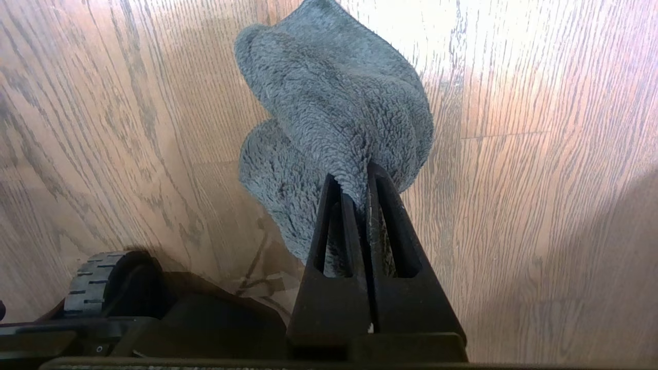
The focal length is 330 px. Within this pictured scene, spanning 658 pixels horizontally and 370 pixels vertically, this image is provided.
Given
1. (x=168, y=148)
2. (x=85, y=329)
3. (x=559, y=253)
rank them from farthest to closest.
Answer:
1. (x=559, y=253)
2. (x=168, y=148)
3. (x=85, y=329)

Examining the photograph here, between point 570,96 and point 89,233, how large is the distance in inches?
29.10

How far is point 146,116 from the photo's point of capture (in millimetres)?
447

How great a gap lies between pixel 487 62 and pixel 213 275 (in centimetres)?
52.1

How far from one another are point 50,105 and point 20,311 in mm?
401

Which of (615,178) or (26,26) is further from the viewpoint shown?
(615,178)

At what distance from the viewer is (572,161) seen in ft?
1.61

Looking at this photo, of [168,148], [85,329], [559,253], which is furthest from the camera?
[559,253]

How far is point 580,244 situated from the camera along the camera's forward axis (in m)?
0.55

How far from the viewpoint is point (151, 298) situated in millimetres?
519

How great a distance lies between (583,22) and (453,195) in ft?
0.90

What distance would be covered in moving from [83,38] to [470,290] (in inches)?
26.93

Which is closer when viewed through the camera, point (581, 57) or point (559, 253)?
point (581, 57)

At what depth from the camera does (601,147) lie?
1.581 feet

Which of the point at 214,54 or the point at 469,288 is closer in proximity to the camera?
the point at 214,54

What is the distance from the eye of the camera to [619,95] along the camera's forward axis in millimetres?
452

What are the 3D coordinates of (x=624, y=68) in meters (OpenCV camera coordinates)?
(0.392, -0.162, 0.438)

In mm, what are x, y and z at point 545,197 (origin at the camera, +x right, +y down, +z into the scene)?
(336, 11, 517)

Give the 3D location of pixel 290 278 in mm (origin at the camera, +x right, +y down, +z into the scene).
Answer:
(-66, 149, 563)

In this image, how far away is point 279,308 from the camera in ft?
1.93

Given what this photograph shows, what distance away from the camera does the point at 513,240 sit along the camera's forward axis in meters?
0.55

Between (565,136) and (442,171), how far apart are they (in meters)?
0.18

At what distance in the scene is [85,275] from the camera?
0.45 meters
